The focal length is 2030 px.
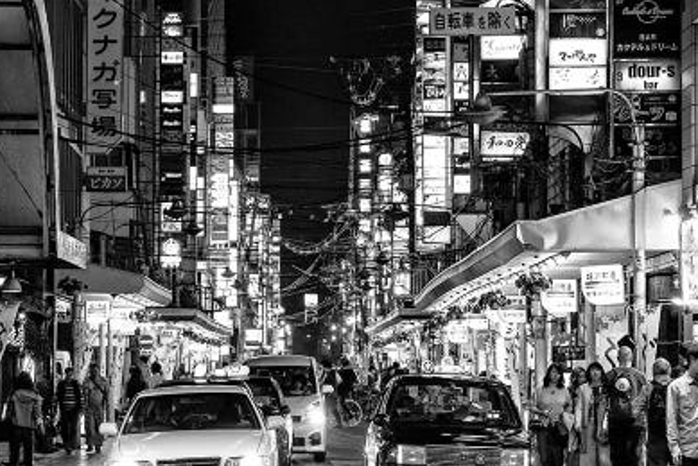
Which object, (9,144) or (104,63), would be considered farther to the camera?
(104,63)

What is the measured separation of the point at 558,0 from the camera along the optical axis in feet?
108

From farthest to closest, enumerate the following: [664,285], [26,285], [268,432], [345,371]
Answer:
[345,371] > [26,285] > [664,285] > [268,432]

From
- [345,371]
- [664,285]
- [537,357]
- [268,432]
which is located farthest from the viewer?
[345,371]

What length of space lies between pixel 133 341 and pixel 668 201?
39.2 meters

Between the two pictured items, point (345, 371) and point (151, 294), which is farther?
point (345, 371)

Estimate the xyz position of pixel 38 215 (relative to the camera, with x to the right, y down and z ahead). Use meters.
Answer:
(-5.51, -0.30, 35.80)

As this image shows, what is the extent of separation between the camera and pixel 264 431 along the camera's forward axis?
72.7ft

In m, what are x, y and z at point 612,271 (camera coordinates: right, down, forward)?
(4.22, 0.62, 32.67)

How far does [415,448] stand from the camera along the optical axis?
2255 cm

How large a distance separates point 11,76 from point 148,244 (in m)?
40.3

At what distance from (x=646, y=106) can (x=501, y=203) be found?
90.3 feet

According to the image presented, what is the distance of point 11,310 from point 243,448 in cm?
1502

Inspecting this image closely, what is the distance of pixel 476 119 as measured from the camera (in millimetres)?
44459

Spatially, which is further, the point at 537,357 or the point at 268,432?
the point at 537,357

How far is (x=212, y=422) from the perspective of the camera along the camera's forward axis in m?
22.5

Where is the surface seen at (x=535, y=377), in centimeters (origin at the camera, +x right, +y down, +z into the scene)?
(473, 366, 5176)

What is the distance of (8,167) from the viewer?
35476 mm

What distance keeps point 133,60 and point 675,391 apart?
5834 centimetres

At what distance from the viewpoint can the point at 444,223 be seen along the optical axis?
7254cm

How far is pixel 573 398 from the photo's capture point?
94.9 feet

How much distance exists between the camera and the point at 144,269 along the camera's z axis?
251ft

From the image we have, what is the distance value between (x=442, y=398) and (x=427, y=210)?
48334 millimetres
